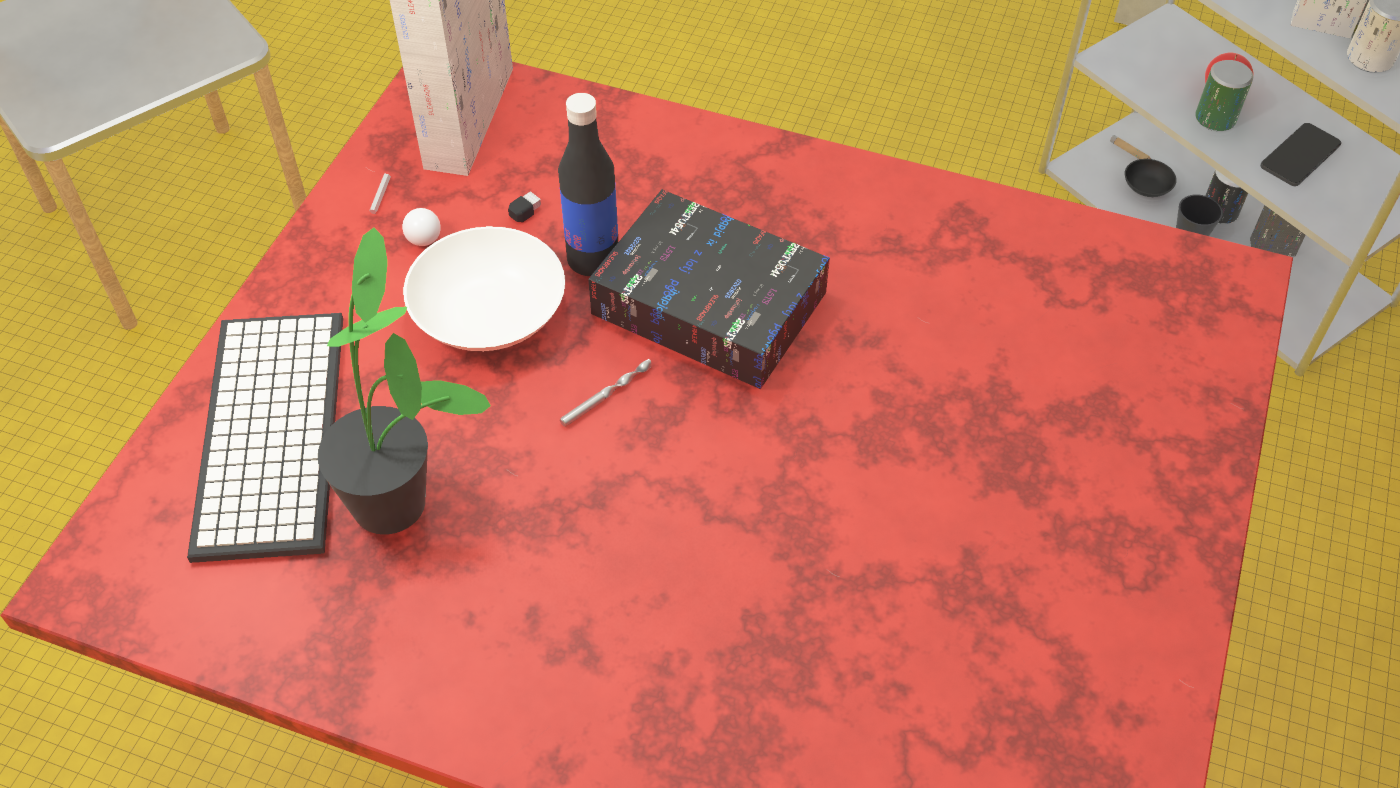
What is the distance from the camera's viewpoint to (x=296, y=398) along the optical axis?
1548 millimetres

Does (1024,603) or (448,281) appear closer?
(1024,603)

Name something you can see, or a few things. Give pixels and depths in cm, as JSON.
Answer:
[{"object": "bowl", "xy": [484, 288], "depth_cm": 165.8}, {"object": "ball", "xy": [421, 227], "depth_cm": 166.9}]

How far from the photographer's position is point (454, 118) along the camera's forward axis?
66.84 inches

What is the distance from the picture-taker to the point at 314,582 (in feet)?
4.707

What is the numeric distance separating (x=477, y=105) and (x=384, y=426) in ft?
1.639

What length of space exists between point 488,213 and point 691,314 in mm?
319

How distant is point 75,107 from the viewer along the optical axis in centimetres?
248.2

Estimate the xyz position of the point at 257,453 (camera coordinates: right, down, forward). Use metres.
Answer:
(-0.449, 0.060, 1.505)

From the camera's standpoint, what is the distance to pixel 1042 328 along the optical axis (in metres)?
1.630

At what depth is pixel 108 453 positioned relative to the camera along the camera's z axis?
103.01 inches

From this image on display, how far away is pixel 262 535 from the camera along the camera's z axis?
1447 millimetres

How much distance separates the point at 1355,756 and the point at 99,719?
1944 mm

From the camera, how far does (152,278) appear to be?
286.5 cm

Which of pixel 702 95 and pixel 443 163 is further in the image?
pixel 702 95

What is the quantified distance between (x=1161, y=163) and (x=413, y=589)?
2.090 meters

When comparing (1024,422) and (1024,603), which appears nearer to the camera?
(1024,603)

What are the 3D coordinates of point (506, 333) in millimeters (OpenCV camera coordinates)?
(-211, -66, 1618)
